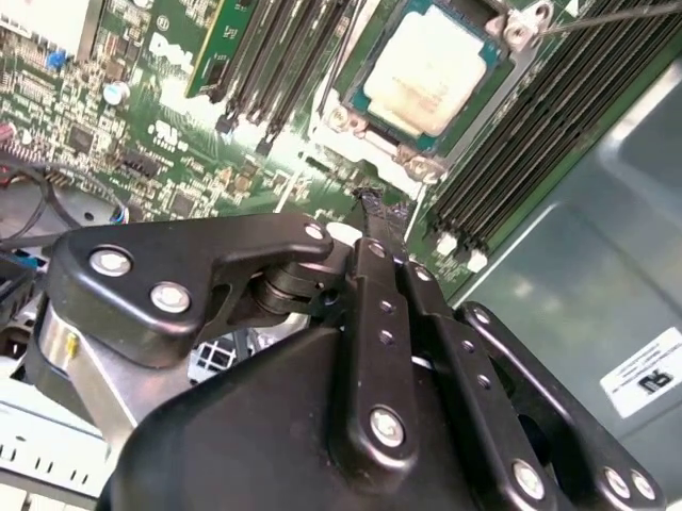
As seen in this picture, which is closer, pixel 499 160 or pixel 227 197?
pixel 499 160

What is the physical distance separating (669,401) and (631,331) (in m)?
0.027

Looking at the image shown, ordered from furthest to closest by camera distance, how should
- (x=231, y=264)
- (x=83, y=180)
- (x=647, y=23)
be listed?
(x=83, y=180) > (x=647, y=23) > (x=231, y=264)

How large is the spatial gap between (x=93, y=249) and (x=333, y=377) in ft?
0.152

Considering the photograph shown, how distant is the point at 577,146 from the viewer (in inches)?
8.06

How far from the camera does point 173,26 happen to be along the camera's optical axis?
18.5cm

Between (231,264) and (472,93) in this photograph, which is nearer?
(231,264)

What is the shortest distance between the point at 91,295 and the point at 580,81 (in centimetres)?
21.0

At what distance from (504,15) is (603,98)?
0.062m

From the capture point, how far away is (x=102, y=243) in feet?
0.239

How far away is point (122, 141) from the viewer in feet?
0.702

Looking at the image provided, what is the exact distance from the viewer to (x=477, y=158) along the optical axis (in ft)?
0.683

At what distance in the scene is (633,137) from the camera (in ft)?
0.629

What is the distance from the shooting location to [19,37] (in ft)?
0.622

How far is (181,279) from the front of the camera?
75 mm

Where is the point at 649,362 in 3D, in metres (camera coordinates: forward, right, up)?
(0.136, 0.101, -0.035)

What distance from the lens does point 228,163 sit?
218 mm

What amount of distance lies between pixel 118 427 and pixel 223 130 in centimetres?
15.3

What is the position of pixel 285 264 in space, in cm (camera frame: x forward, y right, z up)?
(10.8, -1.4, -0.3)

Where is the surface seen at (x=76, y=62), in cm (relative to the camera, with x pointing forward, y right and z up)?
(19.3, -12.2, 8.9)

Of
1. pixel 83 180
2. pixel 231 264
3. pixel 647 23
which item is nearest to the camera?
pixel 231 264

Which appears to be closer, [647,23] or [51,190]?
[647,23]
